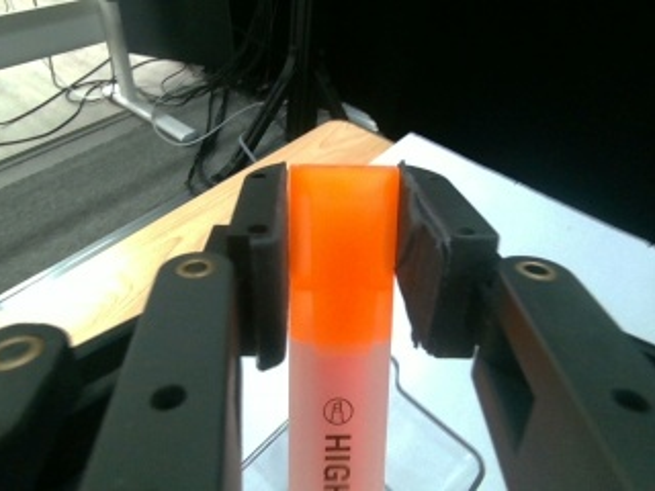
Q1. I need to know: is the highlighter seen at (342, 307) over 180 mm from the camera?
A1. nope

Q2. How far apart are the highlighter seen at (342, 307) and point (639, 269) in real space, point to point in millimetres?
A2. 395

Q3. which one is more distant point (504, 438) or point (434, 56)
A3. point (434, 56)

